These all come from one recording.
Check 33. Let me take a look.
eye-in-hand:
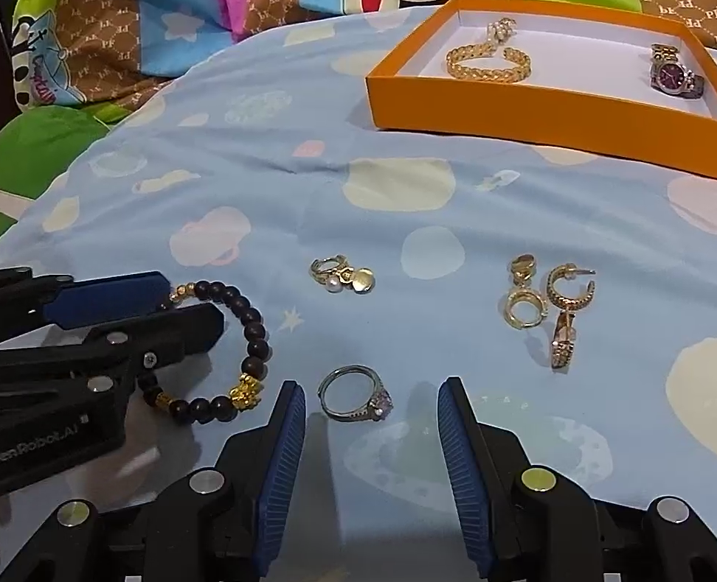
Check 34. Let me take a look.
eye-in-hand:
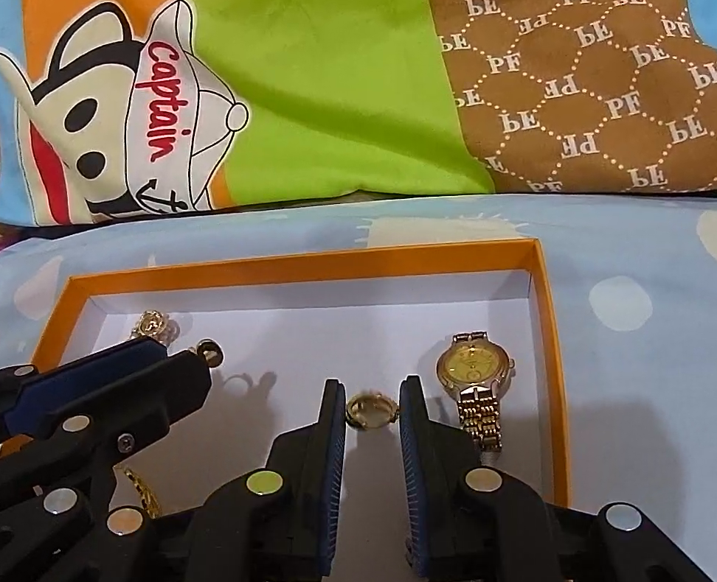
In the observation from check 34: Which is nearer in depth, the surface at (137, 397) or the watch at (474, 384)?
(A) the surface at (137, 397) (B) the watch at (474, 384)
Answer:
(A) the surface at (137, 397)
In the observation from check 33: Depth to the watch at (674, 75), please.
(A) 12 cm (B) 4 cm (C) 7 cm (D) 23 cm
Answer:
(D) 23 cm
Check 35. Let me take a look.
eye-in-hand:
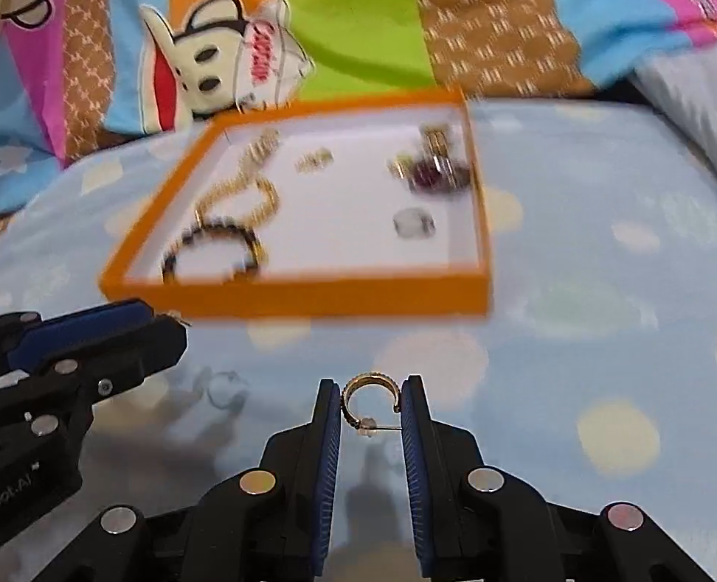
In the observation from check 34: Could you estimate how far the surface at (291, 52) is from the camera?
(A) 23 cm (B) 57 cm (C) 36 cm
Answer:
(A) 23 cm
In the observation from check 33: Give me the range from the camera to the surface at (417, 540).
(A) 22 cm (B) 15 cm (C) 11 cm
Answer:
(C) 11 cm
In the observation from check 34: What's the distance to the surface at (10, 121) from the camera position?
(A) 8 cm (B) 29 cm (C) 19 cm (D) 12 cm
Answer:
(B) 29 cm
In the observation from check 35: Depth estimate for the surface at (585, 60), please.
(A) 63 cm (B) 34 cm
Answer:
(B) 34 cm
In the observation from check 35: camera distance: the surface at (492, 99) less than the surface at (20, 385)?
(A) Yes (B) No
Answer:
(B) No
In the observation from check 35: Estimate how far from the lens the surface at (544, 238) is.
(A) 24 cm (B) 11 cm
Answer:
(A) 24 cm
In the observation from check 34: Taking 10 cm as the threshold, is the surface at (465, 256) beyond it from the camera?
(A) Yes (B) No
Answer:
(A) Yes
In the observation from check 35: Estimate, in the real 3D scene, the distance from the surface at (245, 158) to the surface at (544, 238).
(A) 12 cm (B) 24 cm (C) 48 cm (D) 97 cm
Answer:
(B) 24 cm
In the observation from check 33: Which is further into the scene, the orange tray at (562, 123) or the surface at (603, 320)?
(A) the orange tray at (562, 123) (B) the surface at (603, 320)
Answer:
(A) the orange tray at (562, 123)
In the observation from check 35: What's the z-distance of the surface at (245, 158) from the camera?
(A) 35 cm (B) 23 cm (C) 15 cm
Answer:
(A) 35 cm
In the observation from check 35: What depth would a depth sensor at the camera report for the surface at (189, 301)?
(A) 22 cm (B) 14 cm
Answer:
(A) 22 cm
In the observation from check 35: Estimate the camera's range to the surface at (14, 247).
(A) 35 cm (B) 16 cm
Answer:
(A) 35 cm
